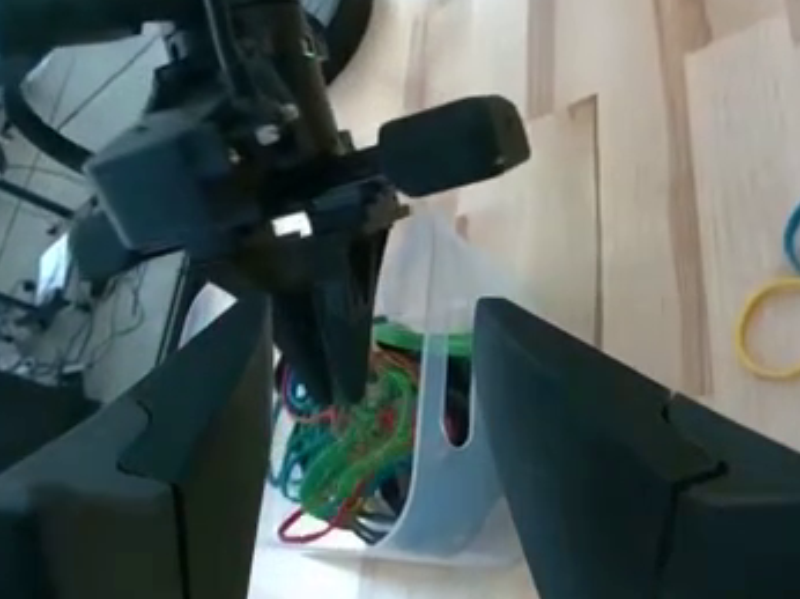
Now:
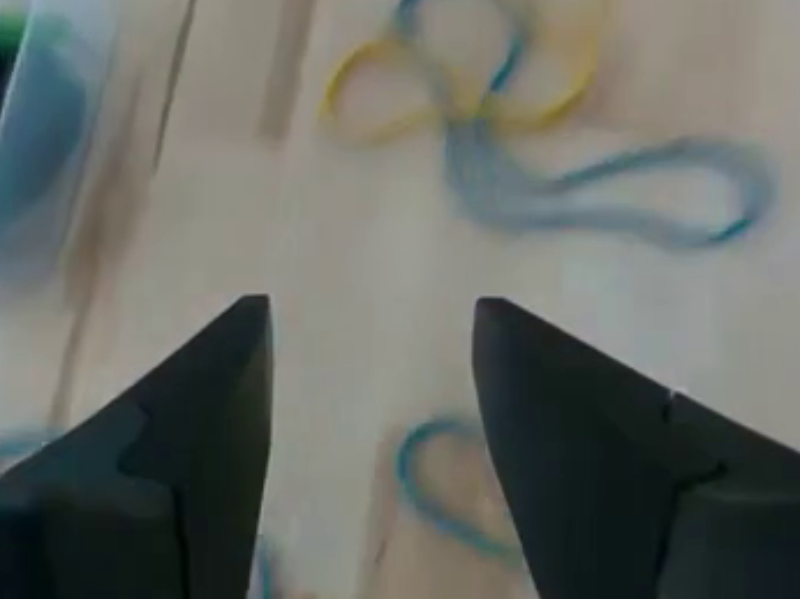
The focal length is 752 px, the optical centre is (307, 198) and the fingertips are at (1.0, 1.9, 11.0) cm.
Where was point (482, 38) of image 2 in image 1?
out of view
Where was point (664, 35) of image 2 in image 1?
out of view
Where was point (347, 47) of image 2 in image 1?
[745, 297]
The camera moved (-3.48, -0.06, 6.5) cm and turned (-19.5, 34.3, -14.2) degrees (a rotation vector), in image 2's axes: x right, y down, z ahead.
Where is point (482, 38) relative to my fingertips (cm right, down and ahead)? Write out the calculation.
Same point in image 1: out of view, so can't triangulate
Depth ≈ 23.9 cm
Right of the camera = (x - centre x) × depth / focal length = (482 - 307) × 23.9 / 752 = 5.6 cm
Down from the camera = (y - centre y) × depth / focal length = (38 - 198) × 23.9 / 752 = -5.1 cm
From the fingertips = (right, down, depth) - fingertips = (5.6, -5.1, 23.9) - (1.0, 1.9, 11.0) = (4.6, -7.0, 12.9) cm
If I closed now, would that point be between the fingertips? no
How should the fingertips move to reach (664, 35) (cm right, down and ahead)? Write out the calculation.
Same point in image 1: out of view, so can't triangulate
Depth ≈ 22.6 cm
Right of the camera = (x - centre x) × depth / focal length = (664 - 307) × 22.6 / 752 = 10.7 cm
Down from the camera = (y - centre y) × depth / focal length = (35 - 198) × 22.6 / 752 = -4.9 cm
From the fingertips = (right, down, depth) - fingertips = (10.7, -4.9, 22.6) - (1.0, 1.9, 11.0) = (9.7, -6.8, 11.6) cm
If I closed now, would that point be between the fingertips? no
